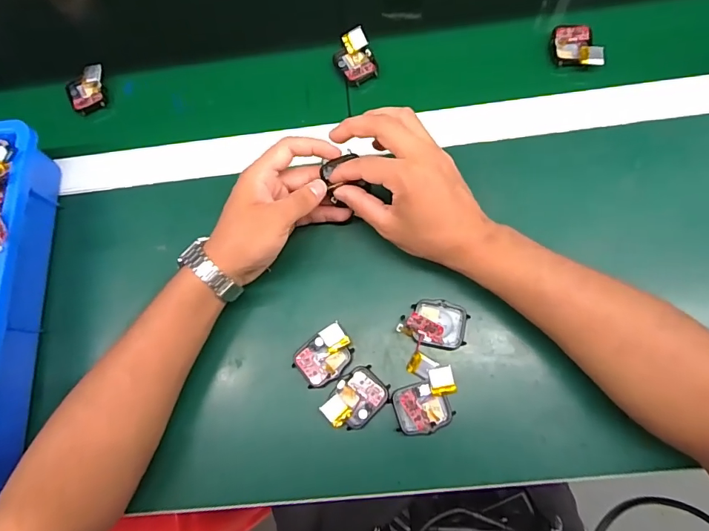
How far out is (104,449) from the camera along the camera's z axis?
0.316 meters

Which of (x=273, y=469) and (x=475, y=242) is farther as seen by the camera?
(x=273, y=469)

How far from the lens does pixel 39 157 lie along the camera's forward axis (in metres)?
0.404

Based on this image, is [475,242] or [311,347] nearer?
[475,242]

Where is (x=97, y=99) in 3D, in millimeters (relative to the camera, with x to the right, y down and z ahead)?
(-271, -176, 460)

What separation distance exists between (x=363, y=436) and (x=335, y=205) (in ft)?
0.644

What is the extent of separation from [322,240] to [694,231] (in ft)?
1.075

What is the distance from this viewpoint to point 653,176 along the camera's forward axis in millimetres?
394

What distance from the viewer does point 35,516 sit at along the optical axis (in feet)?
0.948

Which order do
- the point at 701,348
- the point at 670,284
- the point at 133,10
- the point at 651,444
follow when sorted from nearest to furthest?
the point at 701,348 < the point at 651,444 < the point at 670,284 < the point at 133,10

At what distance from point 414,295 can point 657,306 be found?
179mm

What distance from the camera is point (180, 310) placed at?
0.337 m

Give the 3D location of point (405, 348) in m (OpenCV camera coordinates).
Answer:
(0.043, 0.071, 0.371)

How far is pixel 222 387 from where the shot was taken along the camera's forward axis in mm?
373

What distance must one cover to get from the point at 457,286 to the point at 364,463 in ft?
0.546

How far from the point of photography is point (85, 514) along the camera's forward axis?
30.6 centimetres

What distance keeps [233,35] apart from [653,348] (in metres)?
1.266

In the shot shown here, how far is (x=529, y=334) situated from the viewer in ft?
1.201

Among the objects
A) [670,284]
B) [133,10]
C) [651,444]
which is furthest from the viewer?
[133,10]

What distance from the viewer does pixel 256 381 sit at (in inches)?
14.78

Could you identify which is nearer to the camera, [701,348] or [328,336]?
[701,348]

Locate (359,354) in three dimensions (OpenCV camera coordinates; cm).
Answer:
(0.4, 7.6, 37.4)

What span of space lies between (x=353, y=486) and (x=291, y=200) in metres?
0.234
